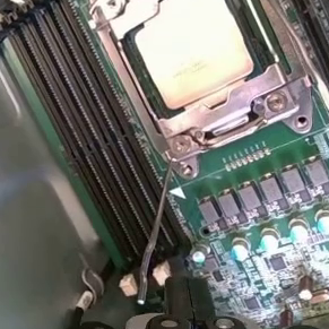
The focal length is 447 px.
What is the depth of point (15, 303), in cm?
18.6
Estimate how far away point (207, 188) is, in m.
0.215
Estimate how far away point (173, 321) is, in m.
0.109
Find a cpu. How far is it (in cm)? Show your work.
Position in the image: (193, 47)
Edge pixels: (145, 67), (235, 22)
Size in pixels = sqrt((235 - 145)^2 + (67 - 22)^2) = 101 px
Actual size: about 4.3 cm
Distance from the camera = focal length * actual size / size in pixels = 447 * 4.3 / 101 = 19.0 cm
